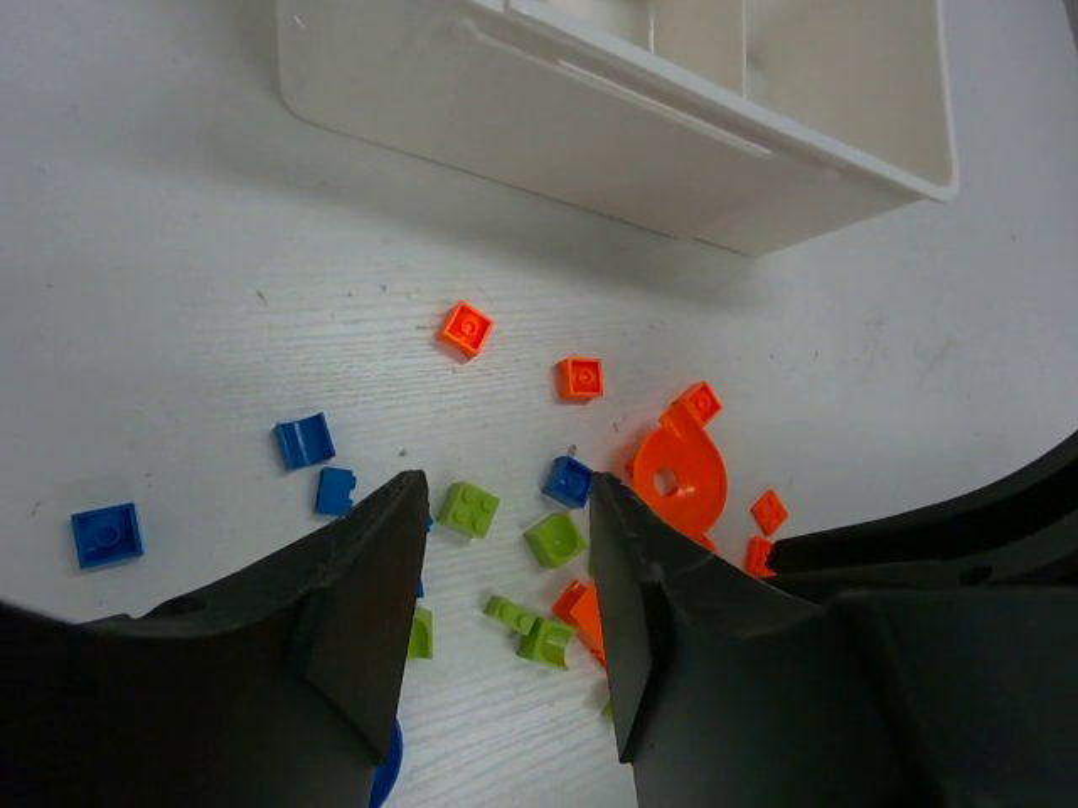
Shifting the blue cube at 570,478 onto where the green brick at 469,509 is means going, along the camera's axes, 37 millimeters left, 9 millimeters down and 23 millimeters back.
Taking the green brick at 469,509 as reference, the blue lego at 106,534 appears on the left side in the photo.
